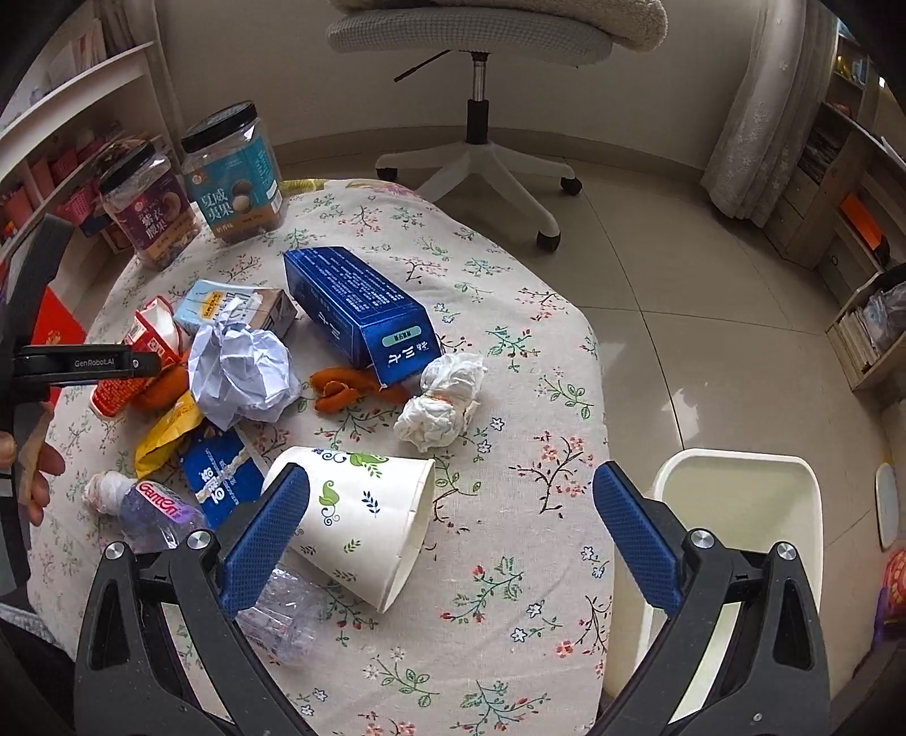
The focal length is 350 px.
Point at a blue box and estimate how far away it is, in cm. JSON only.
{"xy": [363, 312], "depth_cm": 21.1}
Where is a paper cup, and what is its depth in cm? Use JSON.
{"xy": [363, 527], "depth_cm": 14.6}
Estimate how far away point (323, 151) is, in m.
1.029
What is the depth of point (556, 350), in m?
0.262
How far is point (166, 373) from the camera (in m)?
0.220
